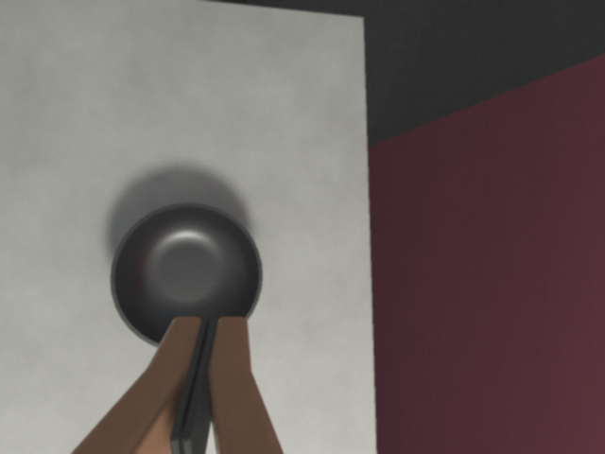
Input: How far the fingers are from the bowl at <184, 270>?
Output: 0.258m in a straight line.
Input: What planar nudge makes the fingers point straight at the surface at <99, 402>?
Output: Go 0.123m left and 0.192m down.
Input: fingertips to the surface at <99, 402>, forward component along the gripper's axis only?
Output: About 0.176m.
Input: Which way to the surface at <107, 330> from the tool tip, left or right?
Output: Left for the surface at <107, 330>.
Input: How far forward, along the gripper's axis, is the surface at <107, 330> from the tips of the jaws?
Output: Looks like 0.199m.
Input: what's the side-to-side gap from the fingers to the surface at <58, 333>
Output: 0.151m left or so.
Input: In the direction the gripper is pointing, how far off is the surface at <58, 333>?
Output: 0.191m along the approach axis.
